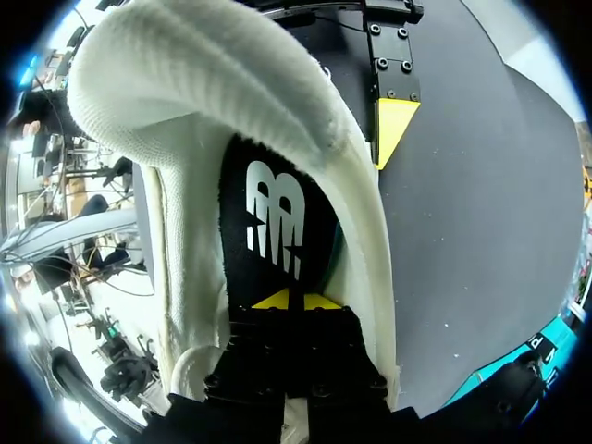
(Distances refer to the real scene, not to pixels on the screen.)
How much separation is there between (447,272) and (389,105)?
11.7cm

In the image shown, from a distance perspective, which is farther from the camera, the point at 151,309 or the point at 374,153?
the point at 151,309

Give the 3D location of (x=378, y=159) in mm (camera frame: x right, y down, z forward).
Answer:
(38, -28, 84)

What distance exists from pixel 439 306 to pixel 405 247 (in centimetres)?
6.5

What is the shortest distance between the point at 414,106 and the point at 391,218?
6.9cm

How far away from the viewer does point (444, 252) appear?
10.6 centimetres

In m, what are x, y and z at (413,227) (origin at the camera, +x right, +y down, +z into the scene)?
(0.074, 0.006, 0.109)

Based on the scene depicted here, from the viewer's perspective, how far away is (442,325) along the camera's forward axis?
0.368 feet

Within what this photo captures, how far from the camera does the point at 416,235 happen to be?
110mm

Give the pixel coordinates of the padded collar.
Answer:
[231,82]

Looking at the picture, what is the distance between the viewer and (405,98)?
66mm

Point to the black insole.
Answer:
[272,216]

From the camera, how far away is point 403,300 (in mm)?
118

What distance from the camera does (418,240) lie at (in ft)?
0.360

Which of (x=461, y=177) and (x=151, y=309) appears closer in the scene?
(x=461, y=177)

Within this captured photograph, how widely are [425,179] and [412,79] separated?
64mm

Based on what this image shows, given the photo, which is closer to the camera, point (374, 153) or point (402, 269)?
point (374, 153)

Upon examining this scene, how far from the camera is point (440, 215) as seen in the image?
4.07 inches

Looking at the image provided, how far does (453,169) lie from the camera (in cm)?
9.6
